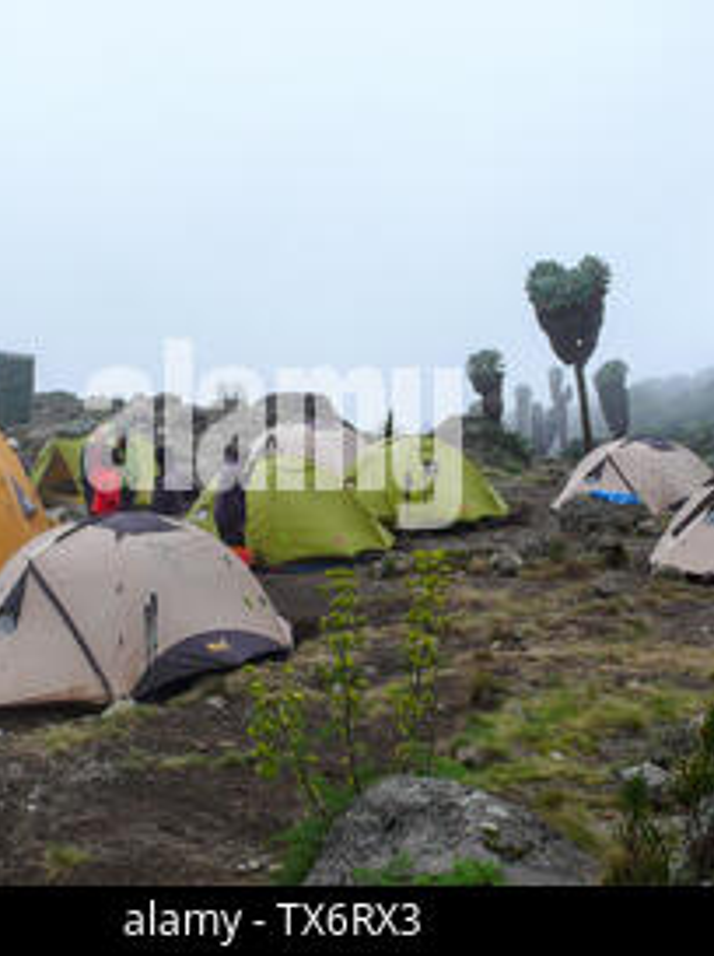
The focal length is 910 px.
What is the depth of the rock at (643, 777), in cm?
501.6
